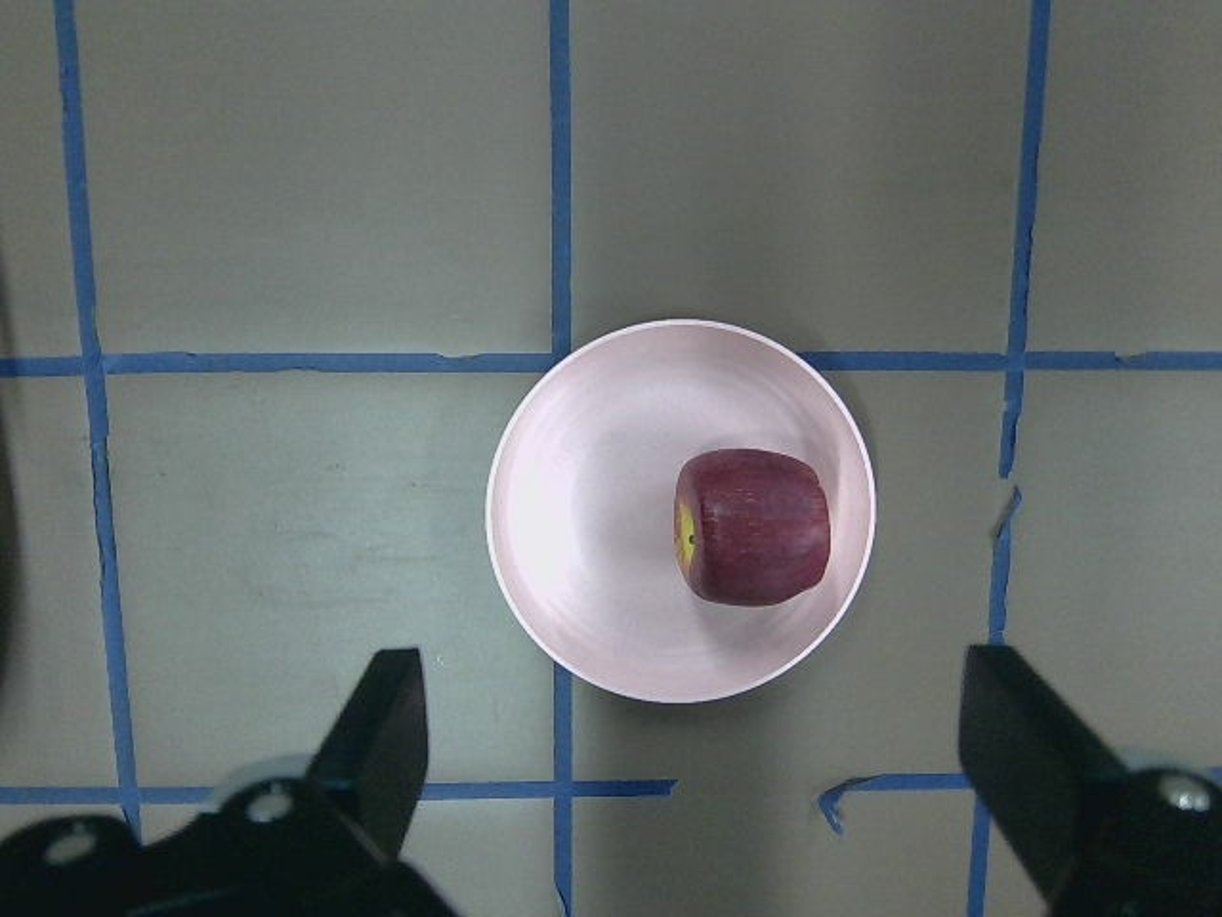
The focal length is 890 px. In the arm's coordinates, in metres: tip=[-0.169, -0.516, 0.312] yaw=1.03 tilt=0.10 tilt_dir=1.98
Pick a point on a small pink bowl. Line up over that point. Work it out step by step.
Small pink bowl: pixel (596, 447)
Where the gripper would land: (630, 454)
Offset right in the picture ≈ -0.017 m
Offset up in the picture ≈ 0.005 m
Picture right, in the arm's axes = (cos(yaw), sin(yaw)) = (cos(1.03), sin(1.03)) = (0.515, 0.857)
Picture up, in the arm's axes = (-sin(yaw), cos(yaw)) = (-0.857, 0.515)
Move = offset right × picture right + offset up × picture up = -0.017 × (0.515, 0.857) + 0.005 × (-0.857, 0.515) = (-0.013, -0.012) m
New position = tip + move = (-0.169, -0.516) + (-0.013, -0.012) = (-0.182, -0.528) m
Length of the move = √((-0.013)² + (-0.012)²) = 0.018 m
Lined up before moving (within 0.02 m)? 0.018 < 0.02, so yes
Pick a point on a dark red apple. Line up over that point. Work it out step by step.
Dark red apple: pixel (753, 526)
Where the gripper would land: (630, 454)
Offset right in the picture ≈ 0.052 m
Offset up in the picture ≈ -0.022 m
Picture right, in the arm's axes = (cos(yaw), sin(yaw)) = (cos(1.03), sin(1.03)) = (0.515, 0.857)
Picture up, in the arm's axes = (-sin(yaw), cos(yaw)) = (-0.857, 0.515)
Move = offset right × picture right + offset up × picture up = 0.052 × (0.515, 0.857) + (-0.022) × (-0.857, 0.515) = (0.046, 0.033) m
New position = tip + move = (-0.169, -0.516) + (0.046, 0.033) = (-0.123, -0.483) m
Length of the move = √(0.046² + 0.033²) = 0.057 m
Lined up before moving (within 0.02 m)? 0.057 ≥ 0.02, so no
